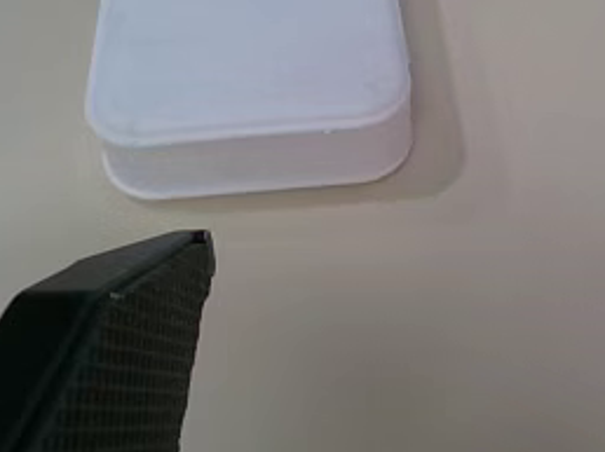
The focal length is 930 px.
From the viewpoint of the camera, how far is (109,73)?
223 mm

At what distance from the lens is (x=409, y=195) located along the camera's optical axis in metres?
0.23

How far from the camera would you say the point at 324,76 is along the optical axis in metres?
0.22

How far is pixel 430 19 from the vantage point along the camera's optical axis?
267 mm

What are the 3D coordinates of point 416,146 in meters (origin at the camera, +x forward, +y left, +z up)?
(0.240, -0.030, 0.021)

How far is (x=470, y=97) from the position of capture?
24.9cm

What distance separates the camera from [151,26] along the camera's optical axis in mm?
231

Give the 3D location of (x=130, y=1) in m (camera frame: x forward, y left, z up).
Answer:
(0.237, 0.042, 0.056)

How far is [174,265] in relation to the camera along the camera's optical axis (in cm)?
9.2

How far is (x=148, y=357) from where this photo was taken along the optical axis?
0.282 feet

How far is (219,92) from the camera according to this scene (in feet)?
0.71

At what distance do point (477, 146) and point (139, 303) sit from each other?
169 millimetres

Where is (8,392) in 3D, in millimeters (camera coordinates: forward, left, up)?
(69, 20, -11)
